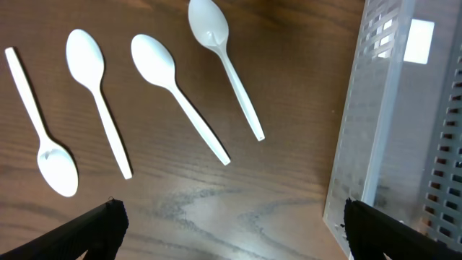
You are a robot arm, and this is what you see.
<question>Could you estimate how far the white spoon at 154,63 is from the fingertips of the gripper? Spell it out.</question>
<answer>eight inches</answer>
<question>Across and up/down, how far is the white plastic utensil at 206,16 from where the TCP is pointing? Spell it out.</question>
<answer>left: one inch, up: three inches</answer>
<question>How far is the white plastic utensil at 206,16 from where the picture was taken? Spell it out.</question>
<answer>ten inches</answer>
